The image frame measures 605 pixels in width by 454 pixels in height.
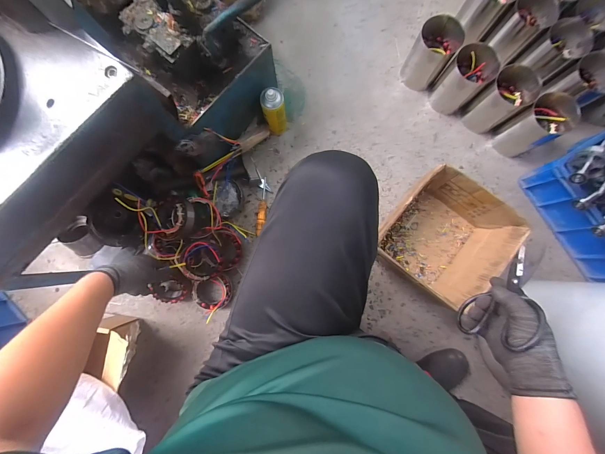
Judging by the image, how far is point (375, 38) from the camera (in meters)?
0.88

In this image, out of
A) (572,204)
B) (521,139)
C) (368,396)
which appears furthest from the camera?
(521,139)

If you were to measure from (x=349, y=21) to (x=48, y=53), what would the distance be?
84.1 centimetres

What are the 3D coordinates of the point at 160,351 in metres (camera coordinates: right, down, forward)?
(-0.420, 0.371, 0.771)

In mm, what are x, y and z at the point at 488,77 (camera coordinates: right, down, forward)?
(531, -428, 742)

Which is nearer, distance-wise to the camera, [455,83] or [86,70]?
[86,70]

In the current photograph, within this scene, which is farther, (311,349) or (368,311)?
(368,311)

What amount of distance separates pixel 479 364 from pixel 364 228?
71.2 centimetres

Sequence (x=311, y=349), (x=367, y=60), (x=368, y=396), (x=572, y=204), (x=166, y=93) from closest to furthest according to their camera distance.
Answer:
(x=368, y=396) < (x=311, y=349) < (x=166, y=93) < (x=572, y=204) < (x=367, y=60)

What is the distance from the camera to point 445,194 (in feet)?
2.54

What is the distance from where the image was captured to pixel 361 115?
84.4 centimetres

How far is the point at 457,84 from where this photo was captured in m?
0.73

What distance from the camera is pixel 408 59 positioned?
2.624 feet

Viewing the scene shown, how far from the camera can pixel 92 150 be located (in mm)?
428

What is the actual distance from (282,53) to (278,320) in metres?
0.89

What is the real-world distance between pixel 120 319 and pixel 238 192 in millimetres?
504

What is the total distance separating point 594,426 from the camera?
0.45m

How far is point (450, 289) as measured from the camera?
72.8 cm

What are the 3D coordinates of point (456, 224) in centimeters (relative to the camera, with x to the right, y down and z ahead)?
(46.7, -0.7, 78.5)

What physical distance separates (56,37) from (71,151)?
183 mm

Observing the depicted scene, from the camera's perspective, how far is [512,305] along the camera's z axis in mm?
391

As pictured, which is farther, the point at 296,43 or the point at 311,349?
the point at 296,43
